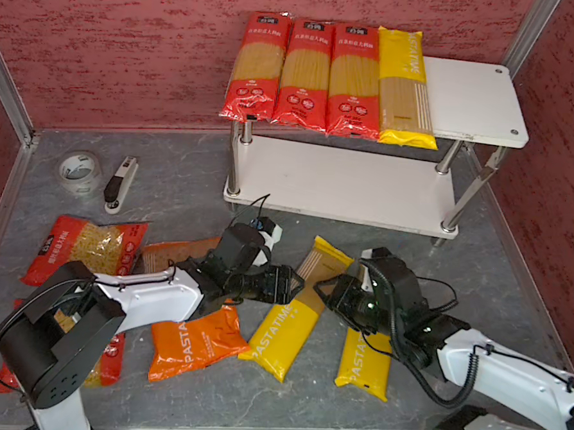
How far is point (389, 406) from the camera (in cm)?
81.2
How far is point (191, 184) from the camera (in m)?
1.14
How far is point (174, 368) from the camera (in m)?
0.83
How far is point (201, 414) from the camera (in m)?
0.80
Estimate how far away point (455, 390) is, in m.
0.84
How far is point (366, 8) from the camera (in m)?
0.98
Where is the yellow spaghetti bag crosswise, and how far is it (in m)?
(404, 108), 0.757 m
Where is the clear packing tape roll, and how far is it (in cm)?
(81, 171), 114.6 cm
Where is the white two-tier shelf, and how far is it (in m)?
(296, 171), 1.072 m
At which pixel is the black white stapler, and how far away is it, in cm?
(117, 187), 107.7 cm
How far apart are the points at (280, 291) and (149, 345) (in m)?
0.27
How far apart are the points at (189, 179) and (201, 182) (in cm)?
3.5
